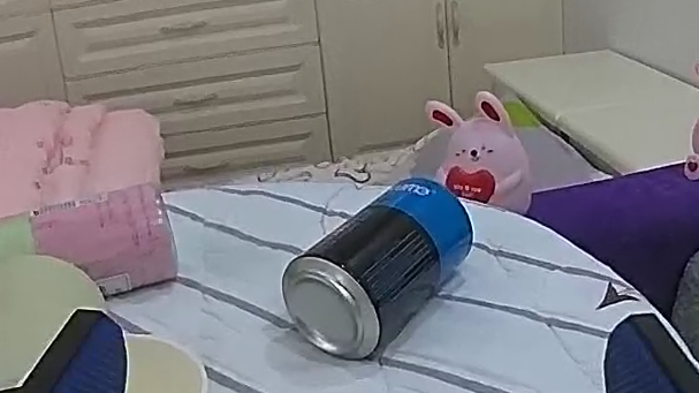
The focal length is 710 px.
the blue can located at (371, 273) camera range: 36.2 cm.
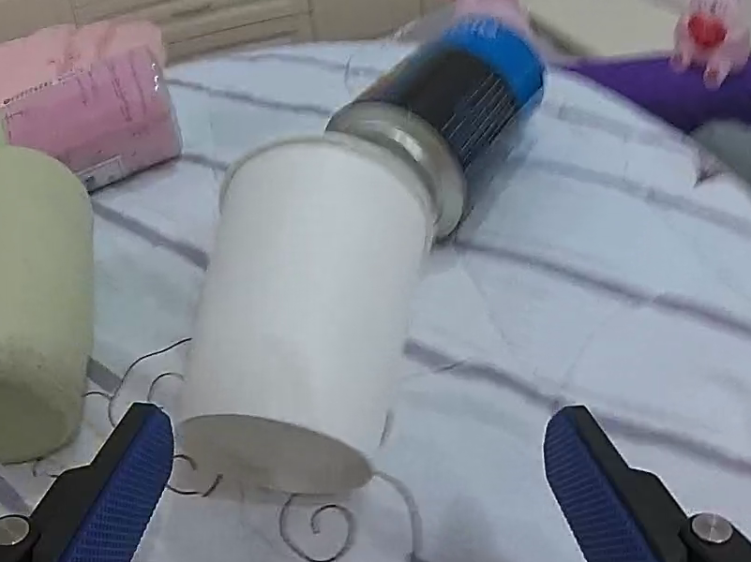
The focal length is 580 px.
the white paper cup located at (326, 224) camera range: 15.8 cm.
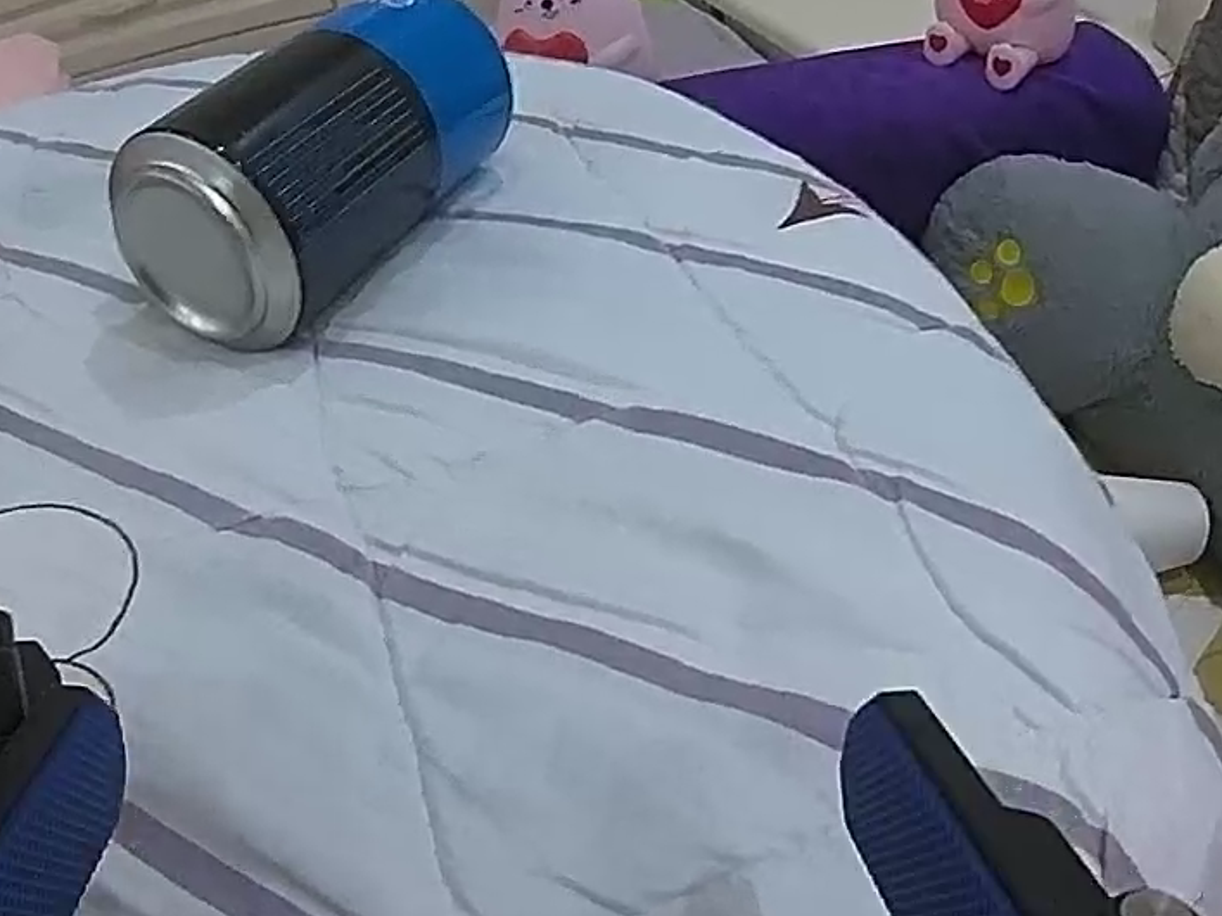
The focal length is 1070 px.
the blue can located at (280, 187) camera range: 24.2 cm.
